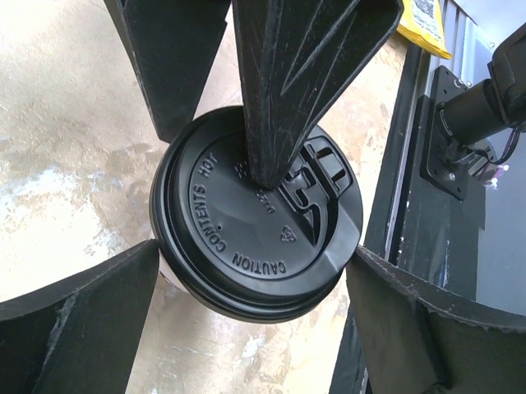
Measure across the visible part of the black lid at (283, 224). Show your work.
Physical span ≈ 8.1 cm
Edge pixels: (152, 190), (356, 243)
Span in pixels = sqrt((356 - 152)^2 + (243 - 190)^2) = 211 px
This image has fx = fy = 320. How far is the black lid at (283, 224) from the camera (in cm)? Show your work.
Distance from the camera = focal length * physical span / span in pixels = 320 * 8.1 / 211 = 12.3 cm
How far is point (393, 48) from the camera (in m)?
0.429
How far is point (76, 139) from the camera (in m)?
0.209
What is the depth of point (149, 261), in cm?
13.5
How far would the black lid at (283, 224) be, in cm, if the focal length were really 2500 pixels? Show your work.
Distance from the camera = focal length * physical span / span in pixels = 2500 * 8.1 / 211 = 96.0 cm
